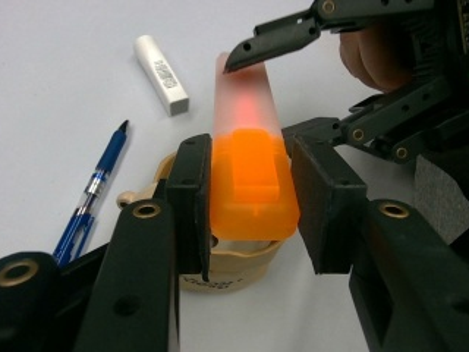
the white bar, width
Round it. Close to 2 cm.
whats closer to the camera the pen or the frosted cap The frosted cap is in front.
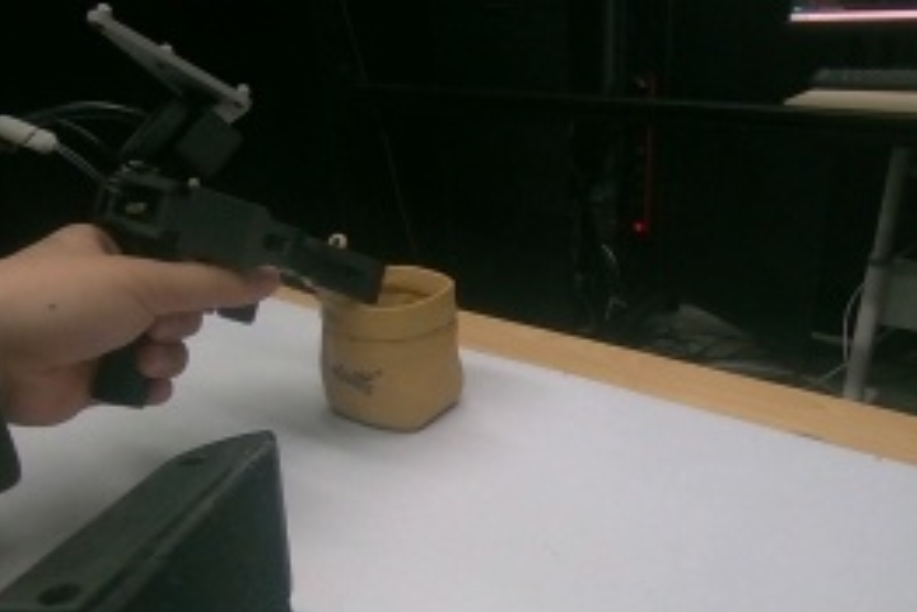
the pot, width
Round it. Close to 8 cm.
